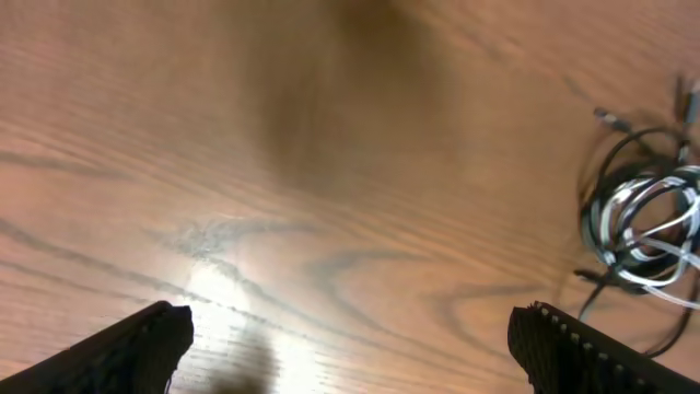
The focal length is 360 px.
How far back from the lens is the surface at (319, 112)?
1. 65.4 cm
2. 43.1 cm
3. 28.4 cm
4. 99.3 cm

3

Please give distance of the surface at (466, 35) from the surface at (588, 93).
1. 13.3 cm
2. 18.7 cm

1

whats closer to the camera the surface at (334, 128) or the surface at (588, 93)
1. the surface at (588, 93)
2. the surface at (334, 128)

2

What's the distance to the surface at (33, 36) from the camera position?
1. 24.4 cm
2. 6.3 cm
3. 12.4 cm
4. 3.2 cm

1

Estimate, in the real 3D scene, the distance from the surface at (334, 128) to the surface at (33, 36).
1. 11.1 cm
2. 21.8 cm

2

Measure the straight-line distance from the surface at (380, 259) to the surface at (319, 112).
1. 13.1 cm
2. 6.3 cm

1

